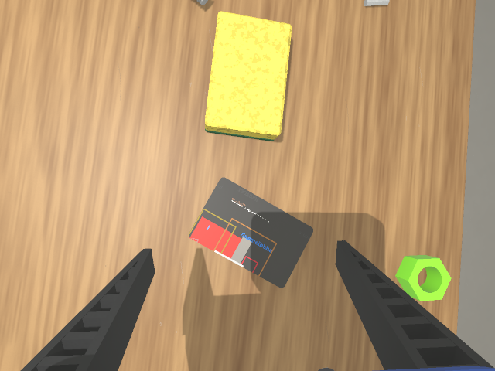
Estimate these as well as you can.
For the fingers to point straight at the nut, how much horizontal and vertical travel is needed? Right 6.1 inches and down 3.2 inches
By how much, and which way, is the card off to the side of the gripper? Right 0.3 inches
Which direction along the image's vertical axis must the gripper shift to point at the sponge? Up
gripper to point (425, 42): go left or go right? Right
